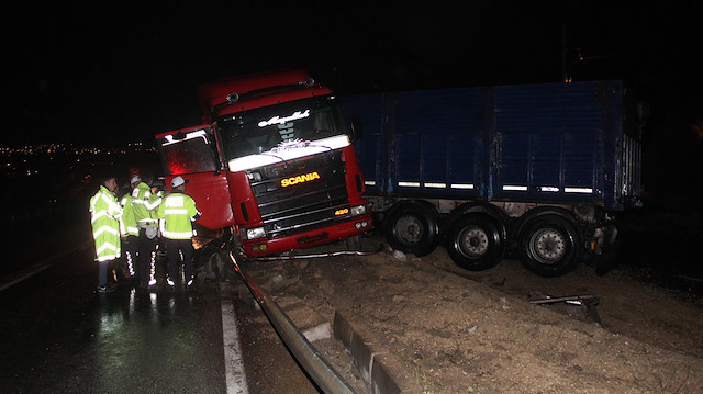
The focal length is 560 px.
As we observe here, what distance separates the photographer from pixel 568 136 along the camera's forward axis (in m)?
9.31

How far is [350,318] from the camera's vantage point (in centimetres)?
566

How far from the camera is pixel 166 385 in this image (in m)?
4.89

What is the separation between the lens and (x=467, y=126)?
1019cm

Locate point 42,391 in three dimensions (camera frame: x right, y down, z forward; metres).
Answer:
(-2.66, 1.67, 4.86)

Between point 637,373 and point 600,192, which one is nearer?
point 637,373

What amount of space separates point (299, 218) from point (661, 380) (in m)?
5.72

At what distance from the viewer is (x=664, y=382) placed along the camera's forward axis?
14.3 ft

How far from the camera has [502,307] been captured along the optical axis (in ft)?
20.6

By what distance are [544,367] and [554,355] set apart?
0.36 m

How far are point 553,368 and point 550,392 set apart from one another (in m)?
0.45

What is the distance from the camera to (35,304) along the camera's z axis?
8.03 meters

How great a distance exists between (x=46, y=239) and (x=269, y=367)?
14.5 m

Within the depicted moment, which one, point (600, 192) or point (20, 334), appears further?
point (600, 192)

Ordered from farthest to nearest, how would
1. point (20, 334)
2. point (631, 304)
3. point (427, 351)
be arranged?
point (631, 304)
point (20, 334)
point (427, 351)

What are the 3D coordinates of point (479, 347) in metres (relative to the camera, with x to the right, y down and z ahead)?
(1.20, 1.41, 5.31)

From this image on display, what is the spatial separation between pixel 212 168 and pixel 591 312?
6301 millimetres

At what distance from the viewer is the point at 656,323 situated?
7.35m

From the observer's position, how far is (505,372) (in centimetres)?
470

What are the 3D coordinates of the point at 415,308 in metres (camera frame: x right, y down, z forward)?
(0.74, 1.29, 6.52)

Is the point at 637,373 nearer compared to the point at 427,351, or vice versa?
the point at 637,373

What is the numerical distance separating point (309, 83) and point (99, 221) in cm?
393

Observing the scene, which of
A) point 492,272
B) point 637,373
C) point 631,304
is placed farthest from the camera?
point 492,272
